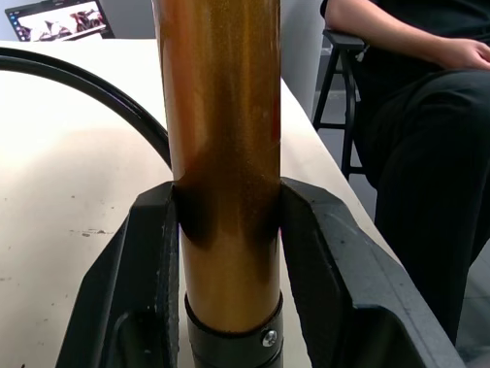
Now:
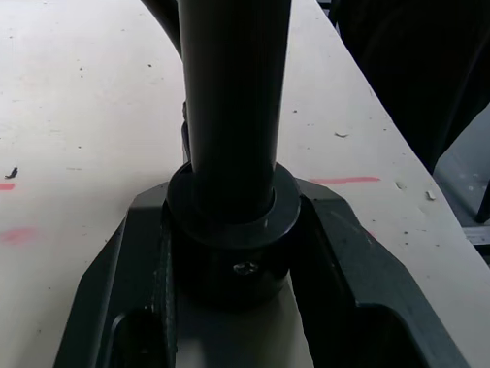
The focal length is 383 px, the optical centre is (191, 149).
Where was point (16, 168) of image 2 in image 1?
hidden
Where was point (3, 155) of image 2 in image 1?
hidden
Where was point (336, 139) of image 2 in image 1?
hidden
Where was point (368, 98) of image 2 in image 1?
[362, 210]
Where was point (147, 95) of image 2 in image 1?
hidden
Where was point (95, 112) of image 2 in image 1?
hidden
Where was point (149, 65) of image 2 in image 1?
hidden
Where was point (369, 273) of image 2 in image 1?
on the gripper
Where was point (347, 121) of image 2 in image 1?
hidden
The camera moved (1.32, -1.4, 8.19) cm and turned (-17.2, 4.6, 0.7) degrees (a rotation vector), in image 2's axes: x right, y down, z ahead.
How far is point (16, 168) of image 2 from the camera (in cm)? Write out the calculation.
Match in image 1: hidden, so can't triangulate
Depth by eye ~ 11.6 cm
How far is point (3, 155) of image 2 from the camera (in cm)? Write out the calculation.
Match in image 1: hidden, so can't triangulate
Depth by eye ~ 11.9 cm
